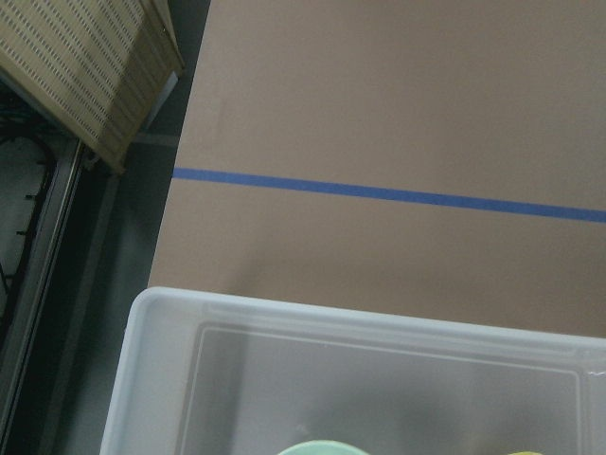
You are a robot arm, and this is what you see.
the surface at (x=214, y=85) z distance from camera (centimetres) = 41.1
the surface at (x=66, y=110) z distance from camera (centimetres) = 101.2
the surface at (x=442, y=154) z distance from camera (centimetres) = 38.0
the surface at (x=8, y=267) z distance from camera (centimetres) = 111.4
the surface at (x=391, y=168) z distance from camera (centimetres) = 37.9
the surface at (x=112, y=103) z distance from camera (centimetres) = 114.5
